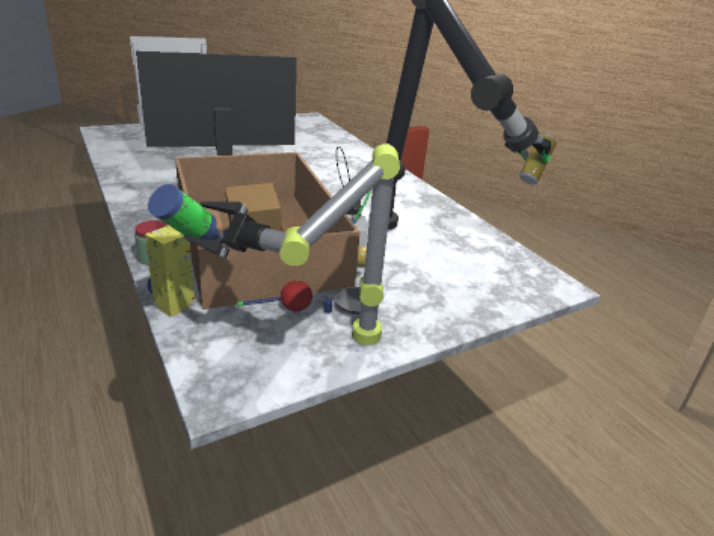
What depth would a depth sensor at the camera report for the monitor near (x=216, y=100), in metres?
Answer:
1.83 m.
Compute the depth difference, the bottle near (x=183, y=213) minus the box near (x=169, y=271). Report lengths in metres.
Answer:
-0.18 m.
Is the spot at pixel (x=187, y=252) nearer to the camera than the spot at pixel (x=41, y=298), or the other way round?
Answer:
The spot at pixel (x=187, y=252).
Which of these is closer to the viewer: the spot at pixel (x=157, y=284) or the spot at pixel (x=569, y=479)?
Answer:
The spot at pixel (x=157, y=284).
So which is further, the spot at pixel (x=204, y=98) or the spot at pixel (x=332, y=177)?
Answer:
The spot at pixel (x=332, y=177).
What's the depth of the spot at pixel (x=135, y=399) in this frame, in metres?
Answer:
1.89 m.
